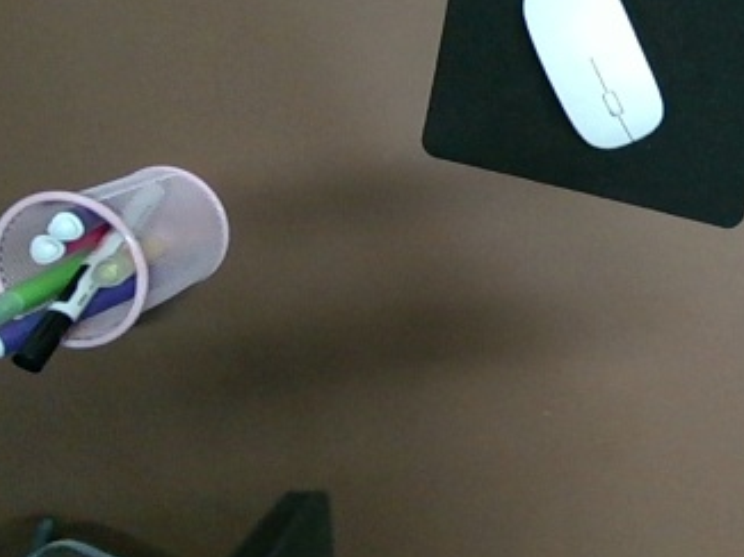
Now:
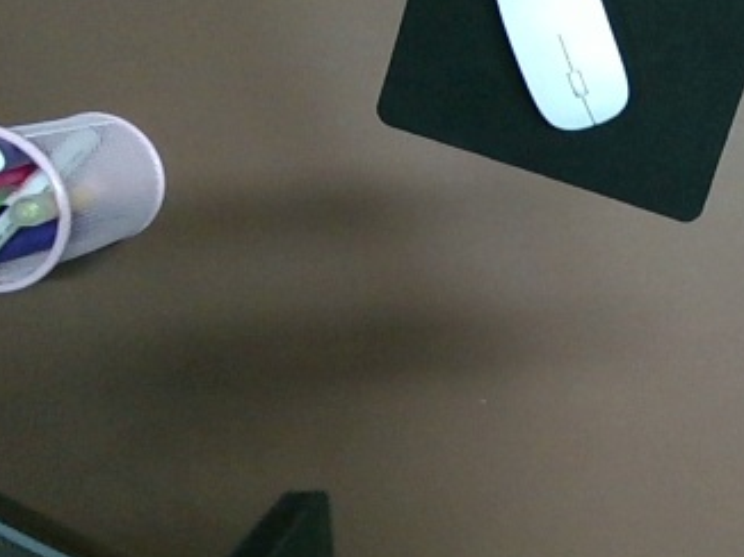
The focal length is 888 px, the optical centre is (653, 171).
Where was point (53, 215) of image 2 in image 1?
[131, 271]
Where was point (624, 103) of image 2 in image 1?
[659, 119]
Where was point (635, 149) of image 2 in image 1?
[674, 162]
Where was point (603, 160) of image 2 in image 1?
[644, 175]
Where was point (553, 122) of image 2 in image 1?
[592, 142]
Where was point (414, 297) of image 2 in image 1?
[472, 319]
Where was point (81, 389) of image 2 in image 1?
[169, 425]
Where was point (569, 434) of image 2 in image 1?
[632, 439]
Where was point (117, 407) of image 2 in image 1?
[204, 440]
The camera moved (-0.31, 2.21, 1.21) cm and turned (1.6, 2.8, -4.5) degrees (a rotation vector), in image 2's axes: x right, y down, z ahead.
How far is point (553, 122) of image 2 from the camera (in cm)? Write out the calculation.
Match in image 1: (592, 142)
Lens distortion: small
Without the rotation = (592, 142) rotated by (-1.6, -2.8, 4.5) degrees = (550, 160)
Disparity in y = 160 − 122 = 38 px
Pixels from centre = 160 − 171 = -11 px
Depth = (focal length × move down − pixels from centre × move ahead) ÷ disparity = (888 × 2.21 − (-11) × 1.21) ÷ 38 = (1962.48 − (-13.31)) ÷ 38 = 1975.79 ÷ 38 = 52.0 cm
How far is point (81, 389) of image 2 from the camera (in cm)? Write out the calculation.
Match in image 1: (169, 425)
Lens distortion: small
Without the rotation = (169, 425) rotated by (-1.6, -2.8, 4.5) degrees = (87, 418)
Disparity in y = 418 − 389 = 29 px
Pixels from centre = 418 − 171 = 247 px
Depth = (focal length × move down − pixels from centre × move ahead) ÷ disparity = (888 × 2.21 − 247 × 1.21) ÷ 29 = (1962.48 − 298.87) ÷ 29 = 1663.61 ÷ 29 = 57.4 cm
